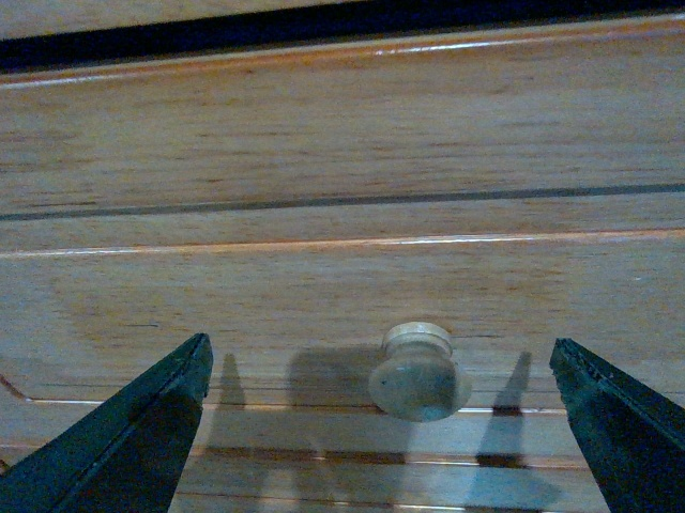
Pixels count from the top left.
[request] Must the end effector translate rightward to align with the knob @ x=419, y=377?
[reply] Yes
